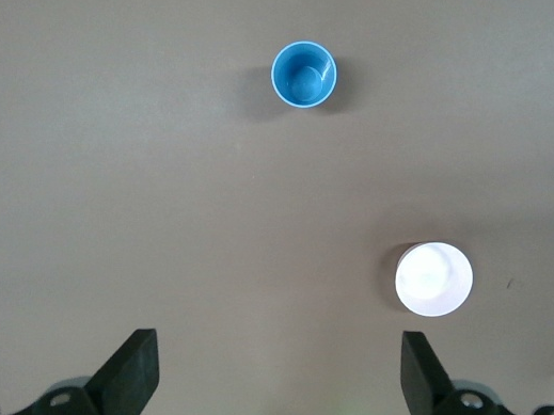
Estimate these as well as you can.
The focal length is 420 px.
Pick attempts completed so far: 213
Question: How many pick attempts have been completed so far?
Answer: 213 attempts

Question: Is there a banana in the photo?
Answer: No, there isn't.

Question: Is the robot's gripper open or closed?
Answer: The gripper is open.

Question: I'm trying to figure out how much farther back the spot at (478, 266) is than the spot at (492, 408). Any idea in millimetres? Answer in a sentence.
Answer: The camera's distance to the spot at (478, 266) is greater than its distance to the spot at (492, 408) by 550 millimeters.

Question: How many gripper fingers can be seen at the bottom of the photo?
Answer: Two fingers

